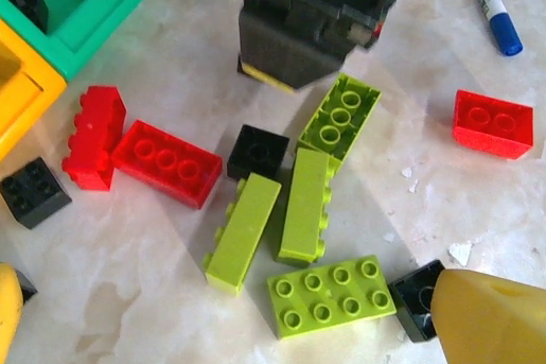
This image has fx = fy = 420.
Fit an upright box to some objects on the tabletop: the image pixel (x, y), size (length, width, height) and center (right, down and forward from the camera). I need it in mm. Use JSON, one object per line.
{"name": "red toy brick", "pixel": [99, 125], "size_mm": [65, 25, 31], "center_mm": [-114, -26, 263]}
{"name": "red toy brick", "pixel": [505, 130], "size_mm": [47, 34, 24], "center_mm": [141, -36, 295]}

